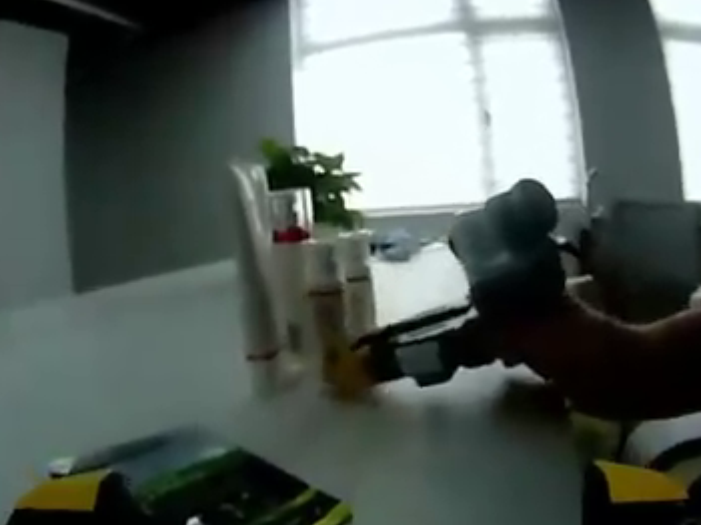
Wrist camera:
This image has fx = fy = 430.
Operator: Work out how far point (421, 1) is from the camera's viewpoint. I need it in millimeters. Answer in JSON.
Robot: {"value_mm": 2242}
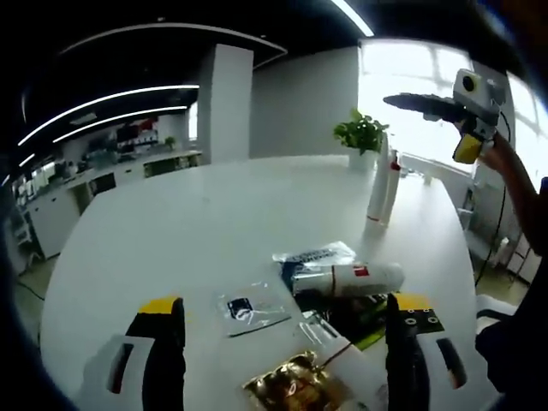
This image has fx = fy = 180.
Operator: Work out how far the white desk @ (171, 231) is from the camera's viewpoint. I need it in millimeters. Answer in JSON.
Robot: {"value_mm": 289}
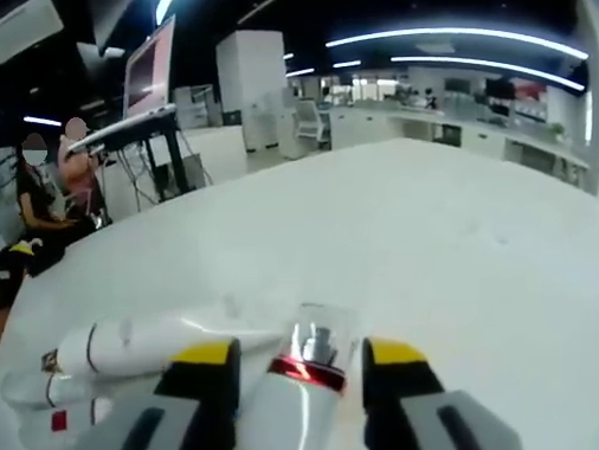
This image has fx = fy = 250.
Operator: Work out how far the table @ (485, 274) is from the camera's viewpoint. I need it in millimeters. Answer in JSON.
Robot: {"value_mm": 182}
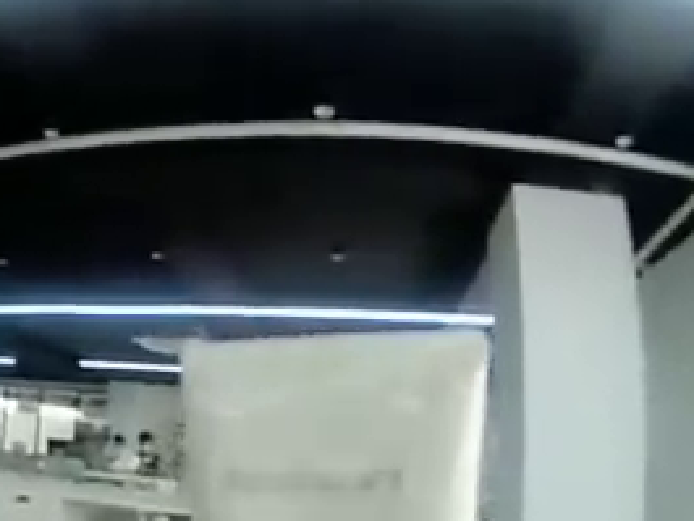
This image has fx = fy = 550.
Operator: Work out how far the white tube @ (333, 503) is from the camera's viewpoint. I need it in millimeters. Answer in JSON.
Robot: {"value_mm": 88}
